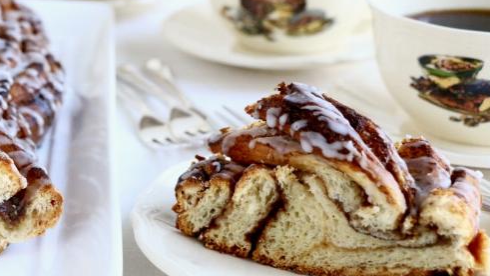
Input: What's the camera's distance to the white round plate at 230,52? Reply in plain English.
Output: Depth: 30.7 inches.
